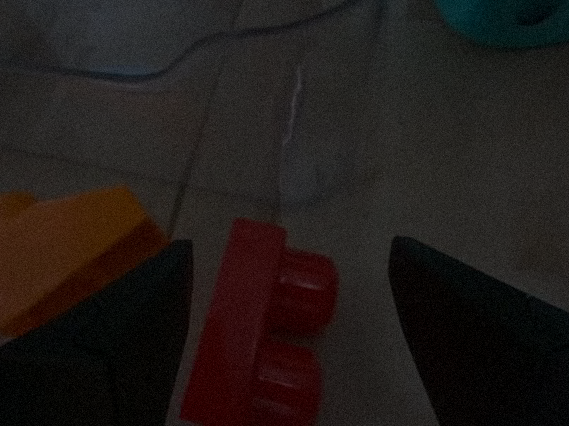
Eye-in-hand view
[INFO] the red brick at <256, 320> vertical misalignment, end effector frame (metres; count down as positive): 0.033
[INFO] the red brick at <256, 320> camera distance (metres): 0.138
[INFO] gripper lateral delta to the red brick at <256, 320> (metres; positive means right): -0.009
